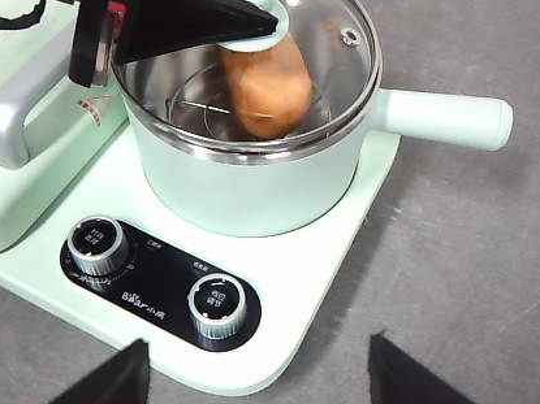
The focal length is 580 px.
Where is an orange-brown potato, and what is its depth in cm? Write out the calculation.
Pixel: (271, 87)
Edges: (232, 97), (310, 78)
Size in pixels = √((310 − 232)² + (97 − 78)²) = 80 px
Actual size ≈ 4.9 cm
Depth = focal length × actual size / size in pixels = 580 × 4.9 / 80 = 35.5 cm
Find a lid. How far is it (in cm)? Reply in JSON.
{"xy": [182, 87], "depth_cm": 39.5}
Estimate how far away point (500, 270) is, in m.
0.43
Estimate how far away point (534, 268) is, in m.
0.43
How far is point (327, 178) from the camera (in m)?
0.35
